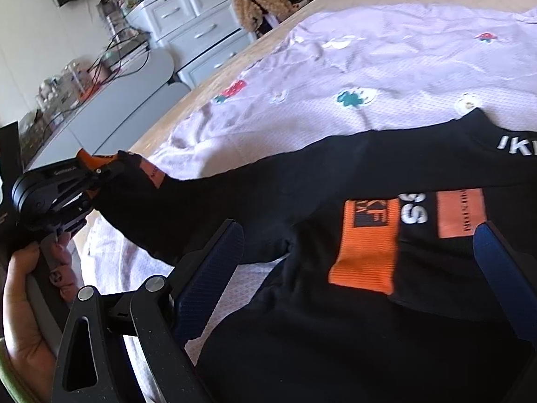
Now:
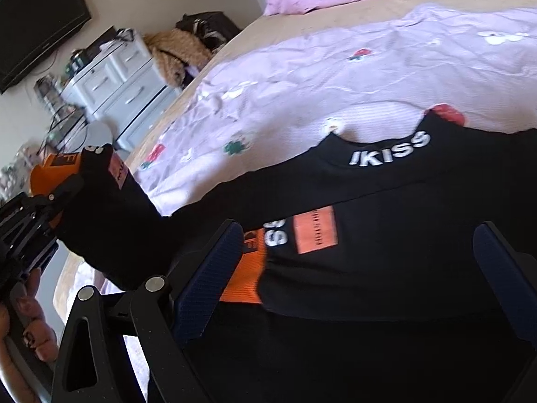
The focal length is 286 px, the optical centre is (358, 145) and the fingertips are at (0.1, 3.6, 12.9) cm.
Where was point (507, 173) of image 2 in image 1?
out of view
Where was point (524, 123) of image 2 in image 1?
out of view
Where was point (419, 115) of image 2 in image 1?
out of view
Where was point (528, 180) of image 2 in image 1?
out of view
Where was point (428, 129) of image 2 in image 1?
out of view
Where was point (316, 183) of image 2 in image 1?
[460, 160]
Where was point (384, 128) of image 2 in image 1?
[525, 118]
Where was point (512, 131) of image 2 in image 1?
out of view
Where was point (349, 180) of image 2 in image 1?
[493, 164]
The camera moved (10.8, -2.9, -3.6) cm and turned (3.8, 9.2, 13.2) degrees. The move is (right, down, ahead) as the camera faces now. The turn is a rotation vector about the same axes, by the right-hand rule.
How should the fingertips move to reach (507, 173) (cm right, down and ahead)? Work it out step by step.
In image 1: out of view, so can't triangulate
Depth by eye ~ 24.5 cm
Right of the camera ~ 14.1 cm
Down from the camera ~ 2.7 cm
Offset = (right, down, depth) - fingertips = (14.1, 2.7, 24.5) - (0.1, 3.6, 12.9) = (14.0, -0.9, 11.6) cm
Would closing now pinch that exact spot? no
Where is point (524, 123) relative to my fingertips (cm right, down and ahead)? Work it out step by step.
In image 1: out of view, so can't triangulate
Depth by eye ~ 30.0 cm
Right of the camera ~ 19.8 cm
Down from the camera ~ -2.5 cm
Offset = (right, down, depth) - fingertips = (19.8, -2.5, 30.0) - (0.1, 3.6, 12.9) = (19.7, -6.1, 17.1) cm
Would closing now pinch that exact spot? no
